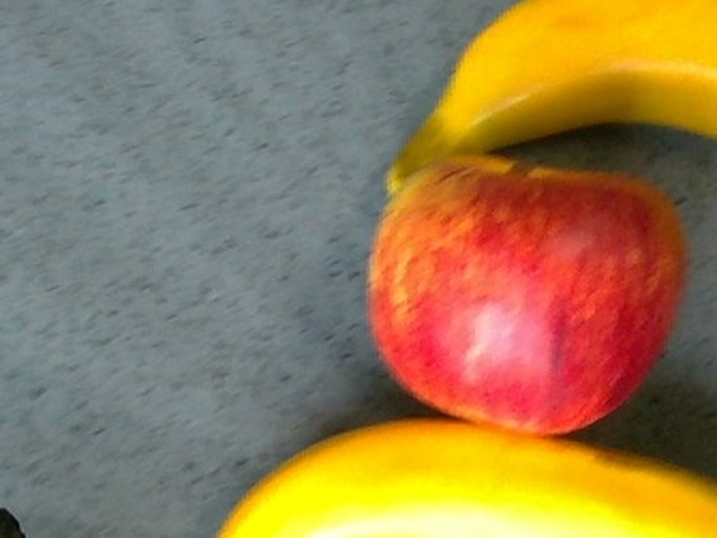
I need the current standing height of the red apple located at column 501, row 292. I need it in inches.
Roughly 3.0 inches
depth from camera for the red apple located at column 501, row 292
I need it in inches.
Roughly 7.3 inches
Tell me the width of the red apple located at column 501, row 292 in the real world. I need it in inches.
Roughly 2.7 inches
